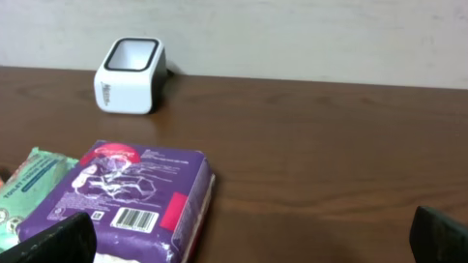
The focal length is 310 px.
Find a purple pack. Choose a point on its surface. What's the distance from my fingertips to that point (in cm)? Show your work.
Where the fingertips would meet: at (247, 239), depth ≈ 9.5 cm
Purple pack: at (139, 187), depth ≈ 26.2 cm
Ahead = object depth − fingertip depth = 26.2 − 9.5 = 16.7 cm
Right of the fingertips ≈ -9.0 cm
Down from the fingertips ≈ 1.8 cm
Total distance = √(ahead² + right² + down²) = √(16.7² + (-9.0)² + 1.8²) = 19.1 cm
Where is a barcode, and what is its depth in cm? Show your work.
Location: (132, 219)
Edges: (115, 216), (154, 223)
Size in pixels = √((154 − 115)² + (223 − 216)²) = 40 px
Actual size ≈ 3.0 cm
Distance from the camera = focal length × actual size ÷ size in pixels = 310 × 3.0 ÷ 40 = 23.2 cm
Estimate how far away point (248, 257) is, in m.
0.27
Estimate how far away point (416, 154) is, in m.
0.40
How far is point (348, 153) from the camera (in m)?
0.40
